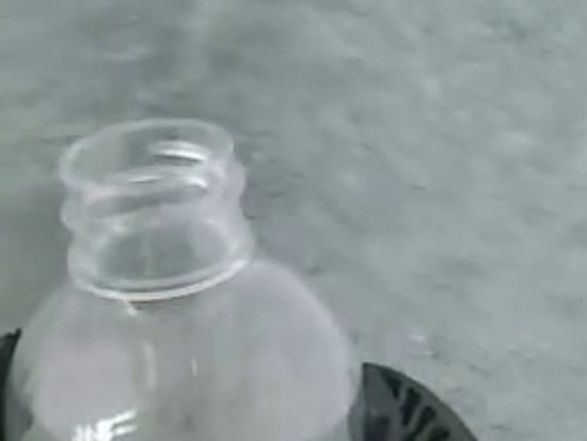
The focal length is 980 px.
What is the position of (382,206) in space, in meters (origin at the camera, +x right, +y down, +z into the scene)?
(0.031, -0.005, 0.342)

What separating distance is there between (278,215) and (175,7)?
0.293 ft

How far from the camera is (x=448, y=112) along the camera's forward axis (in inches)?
14.50

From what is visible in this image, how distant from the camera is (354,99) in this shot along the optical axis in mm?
359

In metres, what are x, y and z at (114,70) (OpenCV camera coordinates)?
(-0.062, -0.052, 0.340)

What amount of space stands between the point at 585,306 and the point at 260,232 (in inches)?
4.52

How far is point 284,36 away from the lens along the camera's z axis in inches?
14.34

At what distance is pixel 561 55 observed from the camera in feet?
1.293

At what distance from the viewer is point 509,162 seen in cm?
36.4

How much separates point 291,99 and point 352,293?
0.075 m

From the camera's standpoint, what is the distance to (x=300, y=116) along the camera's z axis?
0.350 m

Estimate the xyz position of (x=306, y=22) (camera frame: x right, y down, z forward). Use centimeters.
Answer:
(0.5, -7.4, 37.0)

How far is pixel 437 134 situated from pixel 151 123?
0.104 meters

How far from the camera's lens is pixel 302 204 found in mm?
335

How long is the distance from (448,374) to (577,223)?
7.9cm

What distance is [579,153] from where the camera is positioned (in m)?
0.374

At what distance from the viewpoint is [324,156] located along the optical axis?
1.132ft

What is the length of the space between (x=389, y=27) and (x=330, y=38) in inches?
1.00
